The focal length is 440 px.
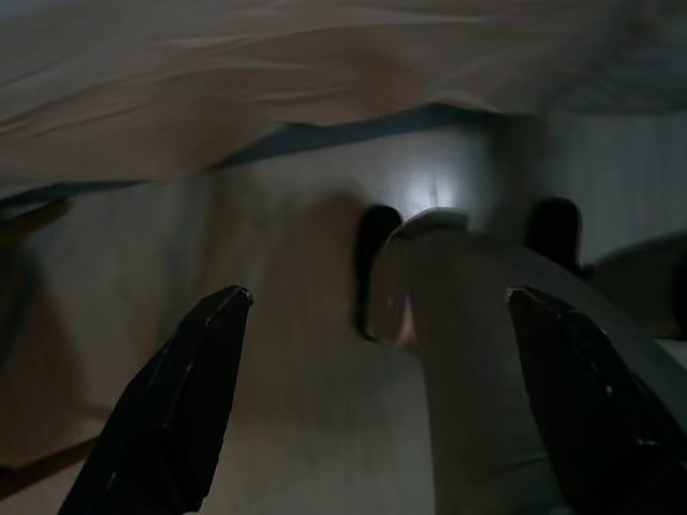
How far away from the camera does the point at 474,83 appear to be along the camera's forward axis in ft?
1.001

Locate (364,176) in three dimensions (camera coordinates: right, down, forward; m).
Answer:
(0.024, -0.110, 0.610)

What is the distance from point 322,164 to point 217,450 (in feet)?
1.789

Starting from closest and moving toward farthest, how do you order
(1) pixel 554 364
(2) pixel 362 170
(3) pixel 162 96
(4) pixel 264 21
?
(1) pixel 554 364, (4) pixel 264 21, (3) pixel 162 96, (2) pixel 362 170

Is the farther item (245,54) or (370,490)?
(370,490)

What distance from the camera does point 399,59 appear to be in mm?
256

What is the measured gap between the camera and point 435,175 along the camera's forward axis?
618 mm

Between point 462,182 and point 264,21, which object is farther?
point 462,182

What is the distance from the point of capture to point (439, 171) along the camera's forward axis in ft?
2.023

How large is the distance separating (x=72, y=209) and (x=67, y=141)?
42.0 cm

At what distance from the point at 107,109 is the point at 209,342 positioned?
0.225 m

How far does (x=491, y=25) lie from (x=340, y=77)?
90mm

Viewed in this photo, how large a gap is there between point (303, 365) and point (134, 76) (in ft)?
1.634

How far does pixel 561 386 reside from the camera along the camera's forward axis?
86mm

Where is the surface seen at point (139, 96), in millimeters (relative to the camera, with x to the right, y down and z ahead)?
(-116, -89, 243)

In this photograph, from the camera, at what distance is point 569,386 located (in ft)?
0.272

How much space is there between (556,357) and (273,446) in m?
0.666

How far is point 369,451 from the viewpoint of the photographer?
0.657 meters

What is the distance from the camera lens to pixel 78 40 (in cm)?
19.5

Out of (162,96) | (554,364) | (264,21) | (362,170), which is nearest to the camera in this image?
(554,364)

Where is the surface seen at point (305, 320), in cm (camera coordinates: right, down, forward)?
(-6.1, 9.4, 64.0)

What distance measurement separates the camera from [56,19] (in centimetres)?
18.6

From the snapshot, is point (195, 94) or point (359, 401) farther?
point (359, 401)
